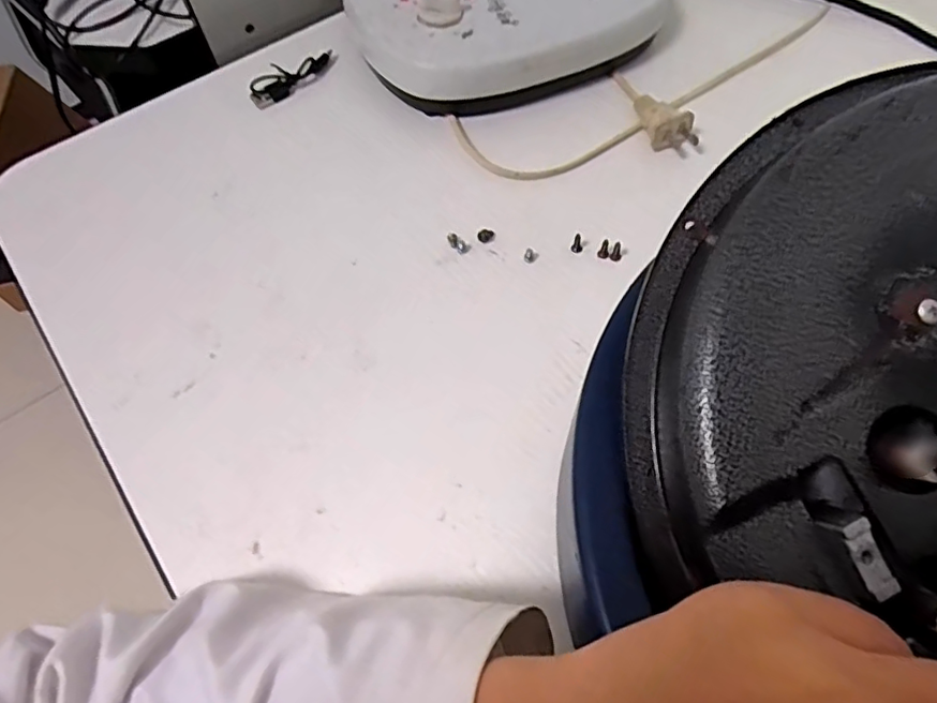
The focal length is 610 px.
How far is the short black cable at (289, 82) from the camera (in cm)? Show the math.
Edges: (253, 103), (331, 49)
Actual size ≈ 7.0 cm
Size in the image = √((331 - 253)² + (103 - 49)²) = 95 px
Distance from the camera = focal length · actual size / size in the image = 610 · 7.0 / 95 = 44.9 cm
